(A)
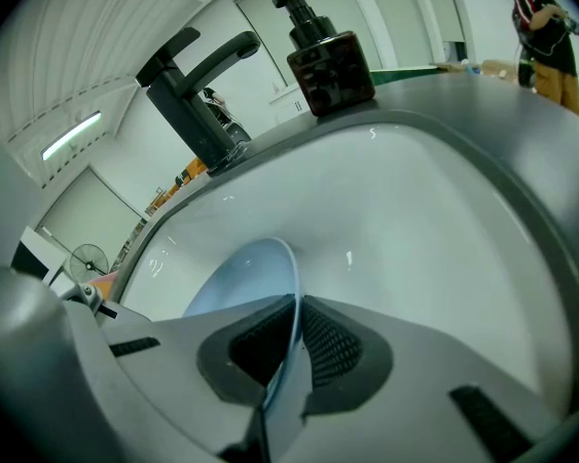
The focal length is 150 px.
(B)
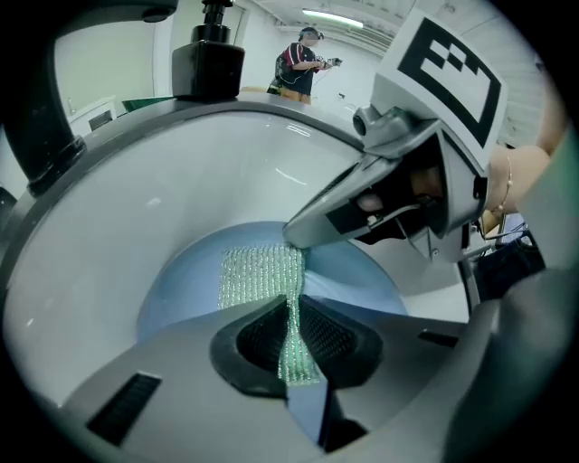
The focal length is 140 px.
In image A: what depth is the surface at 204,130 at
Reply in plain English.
The z-distance from the camera to the surface at 204,130 is 16.4 cm.
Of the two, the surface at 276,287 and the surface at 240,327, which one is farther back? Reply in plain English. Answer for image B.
Between the surface at 276,287 and the surface at 240,327, the greater distance from the camera belongs to the surface at 276,287.
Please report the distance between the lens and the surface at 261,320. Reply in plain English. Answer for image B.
The distance between the lens and the surface at 261,320 is 7.2 cm.
